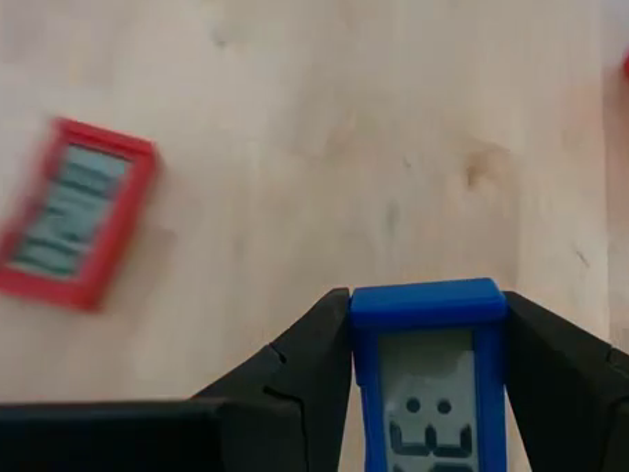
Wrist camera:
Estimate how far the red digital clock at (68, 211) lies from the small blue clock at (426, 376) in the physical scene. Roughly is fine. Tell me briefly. Straight line: 13cm.
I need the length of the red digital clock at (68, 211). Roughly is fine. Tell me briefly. Roughly 6cm.
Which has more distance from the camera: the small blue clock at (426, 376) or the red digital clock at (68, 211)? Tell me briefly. The red digital clock is further.
